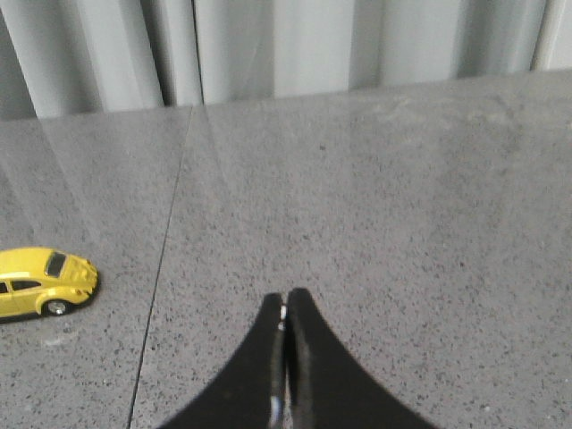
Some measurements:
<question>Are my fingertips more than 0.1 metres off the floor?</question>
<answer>Yes</answer>
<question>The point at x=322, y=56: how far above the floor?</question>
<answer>0.053 metres</answer>
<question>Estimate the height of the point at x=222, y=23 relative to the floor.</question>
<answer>0.113 metres</answer>
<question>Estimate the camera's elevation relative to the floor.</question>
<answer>0.238 metres</answer>
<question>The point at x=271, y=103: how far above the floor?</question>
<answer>0.000 metres</answer>
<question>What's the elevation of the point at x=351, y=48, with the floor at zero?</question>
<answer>0.063 metres</answer>
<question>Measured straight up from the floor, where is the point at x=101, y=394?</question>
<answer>0.000 metres</answer>
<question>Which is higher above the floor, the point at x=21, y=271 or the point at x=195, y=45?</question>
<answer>The point at x=195, y=45</answer>
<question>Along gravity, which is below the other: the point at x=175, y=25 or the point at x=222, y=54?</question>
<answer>The point at x=222, y=54</answer>
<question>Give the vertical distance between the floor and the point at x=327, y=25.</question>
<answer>0.096 metres</answer>
